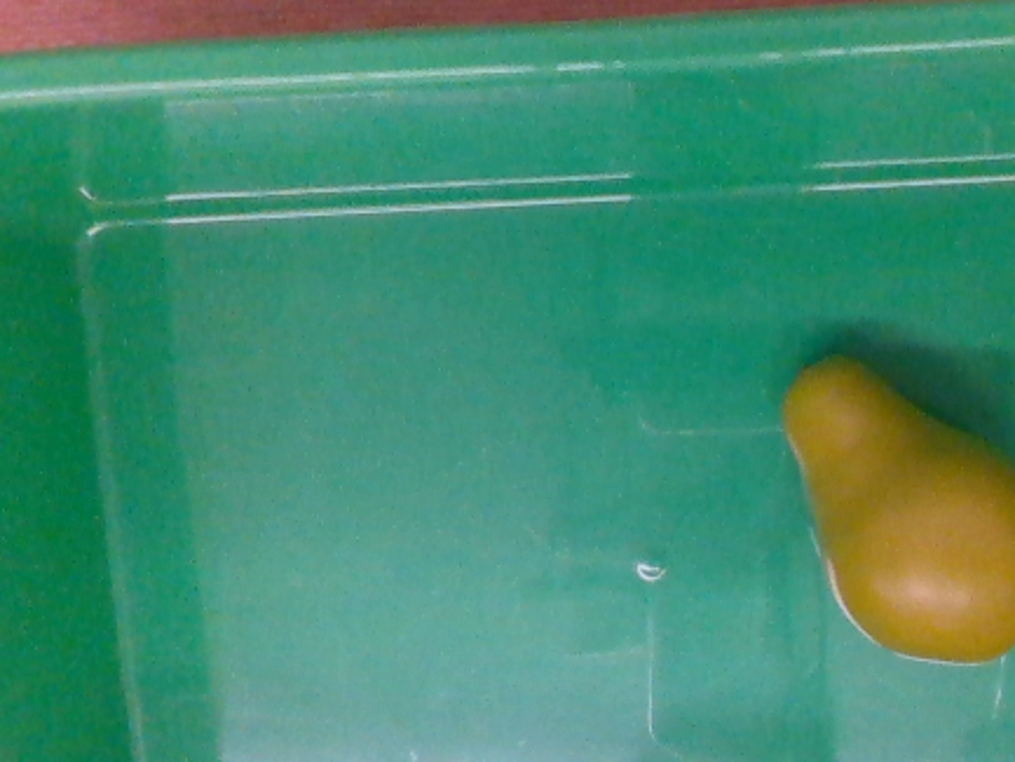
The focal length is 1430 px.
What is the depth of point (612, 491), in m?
0.452
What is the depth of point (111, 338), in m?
0.448
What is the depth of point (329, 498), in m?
0.456
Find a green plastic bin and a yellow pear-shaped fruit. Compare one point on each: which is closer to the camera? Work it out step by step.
Green plastic bin: at (359, 624), depth ~ 46.2 cm
Yellow pear-shaped fruit: at (938, 535), depth ~ 38.5 cm
Compare the depths: 38.5 < 46.2
Closer: yellow pear-shaped fruit
